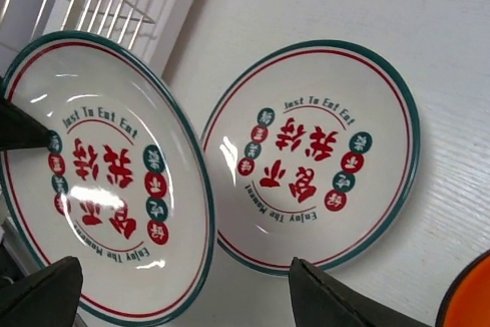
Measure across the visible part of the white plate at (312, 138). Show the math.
Physical span ≈ 19.2 cm
Edge pixels: (296, 44), (333, 266)
Span in the image = √((333 − 296)² + (266 − 44)²) = 225 px
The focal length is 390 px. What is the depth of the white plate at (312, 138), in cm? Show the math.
Distance from the camera = focal length × physical span / span in the image = 390 × 19.2 / 225 = 33.3 cm
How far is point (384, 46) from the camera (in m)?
0.319
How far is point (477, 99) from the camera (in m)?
0.275
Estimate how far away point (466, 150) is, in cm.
27.4
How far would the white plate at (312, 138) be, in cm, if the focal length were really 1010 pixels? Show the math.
Distance from the camera = focal length × physical span / span in the image = 1010 × 19.2 / 225 = 86.2 cm
